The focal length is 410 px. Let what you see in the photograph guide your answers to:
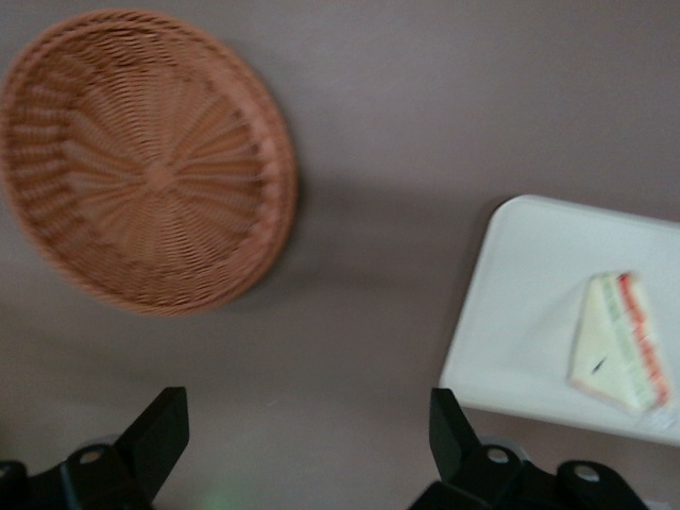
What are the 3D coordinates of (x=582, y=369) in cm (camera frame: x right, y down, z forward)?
(29.1, 13.1, 49.6)

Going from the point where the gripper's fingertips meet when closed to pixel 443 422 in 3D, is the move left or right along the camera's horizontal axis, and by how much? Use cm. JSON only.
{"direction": "right", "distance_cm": 4.3}

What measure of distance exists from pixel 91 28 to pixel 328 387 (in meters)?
0.45

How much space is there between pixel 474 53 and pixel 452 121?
0.212ft

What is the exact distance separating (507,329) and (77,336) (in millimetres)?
538

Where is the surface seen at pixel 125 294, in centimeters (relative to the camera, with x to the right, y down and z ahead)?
(-23.7, 3.7, 44.9)

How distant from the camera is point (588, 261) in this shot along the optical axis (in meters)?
0.45

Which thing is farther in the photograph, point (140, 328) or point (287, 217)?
point (140, 328)

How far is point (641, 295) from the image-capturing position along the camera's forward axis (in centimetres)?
46.1

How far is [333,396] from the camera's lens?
0.54 metres

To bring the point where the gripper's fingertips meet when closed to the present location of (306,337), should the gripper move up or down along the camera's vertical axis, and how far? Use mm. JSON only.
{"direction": "down", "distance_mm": 42}

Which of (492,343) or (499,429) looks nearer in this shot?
(492,343)

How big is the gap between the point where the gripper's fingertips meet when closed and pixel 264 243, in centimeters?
27.9

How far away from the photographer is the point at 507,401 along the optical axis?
51.7 cm

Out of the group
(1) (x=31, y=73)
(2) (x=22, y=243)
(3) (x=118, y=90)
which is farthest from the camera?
(2) (x=22, y=243)

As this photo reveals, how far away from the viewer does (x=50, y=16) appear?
1.327 feet

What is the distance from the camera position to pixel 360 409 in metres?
0.54

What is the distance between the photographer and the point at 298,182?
0.44 metres

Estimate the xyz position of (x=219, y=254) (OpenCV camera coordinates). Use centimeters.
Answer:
(-13.9, -0.7, 46.5)

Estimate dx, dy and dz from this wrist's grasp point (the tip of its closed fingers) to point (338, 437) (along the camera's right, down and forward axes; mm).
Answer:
(6, 187, 394)

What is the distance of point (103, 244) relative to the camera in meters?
0.46

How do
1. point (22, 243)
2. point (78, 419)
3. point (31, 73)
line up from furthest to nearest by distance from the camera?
point (78, 419)
point (22, 243)
point (31, 73)

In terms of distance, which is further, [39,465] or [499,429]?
[39,465]

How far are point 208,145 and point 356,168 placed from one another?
0.15 m

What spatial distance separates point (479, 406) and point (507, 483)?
472 millimetres

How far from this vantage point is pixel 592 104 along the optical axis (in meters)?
0.40

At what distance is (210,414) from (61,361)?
209 millimetres
